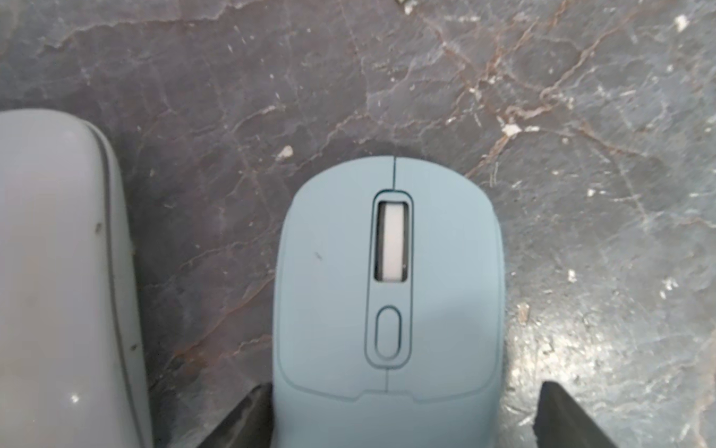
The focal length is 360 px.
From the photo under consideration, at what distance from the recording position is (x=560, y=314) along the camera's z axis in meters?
0.105

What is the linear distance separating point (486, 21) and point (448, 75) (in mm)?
20

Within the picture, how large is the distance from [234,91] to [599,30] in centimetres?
11.6

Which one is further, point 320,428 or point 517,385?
point 517,385

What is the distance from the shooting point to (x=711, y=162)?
0.324 feet

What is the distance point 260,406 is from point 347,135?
0.240 feet

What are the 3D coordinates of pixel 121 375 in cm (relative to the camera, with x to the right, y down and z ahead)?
(-5.9, 3.6, 10.0)

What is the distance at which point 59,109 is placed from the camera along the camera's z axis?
0.391ft

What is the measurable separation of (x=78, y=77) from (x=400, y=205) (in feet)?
0.349

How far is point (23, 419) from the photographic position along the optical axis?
0.316 ft

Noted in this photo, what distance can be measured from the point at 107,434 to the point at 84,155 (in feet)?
0.217

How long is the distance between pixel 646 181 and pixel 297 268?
0.354ft

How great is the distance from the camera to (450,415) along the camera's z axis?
0.081m

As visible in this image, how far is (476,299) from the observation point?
0.084 m

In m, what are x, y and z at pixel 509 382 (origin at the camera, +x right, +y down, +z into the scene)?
(0.047, 0.046, 0.107)

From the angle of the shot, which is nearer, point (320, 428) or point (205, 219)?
point (320, 428)

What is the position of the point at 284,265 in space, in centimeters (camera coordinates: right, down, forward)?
(-1.7, 0.9, 9.0)

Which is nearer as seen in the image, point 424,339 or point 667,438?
point 424,339

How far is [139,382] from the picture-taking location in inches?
4.23

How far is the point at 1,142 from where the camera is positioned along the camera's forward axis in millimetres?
103

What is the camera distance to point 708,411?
4.00 inches
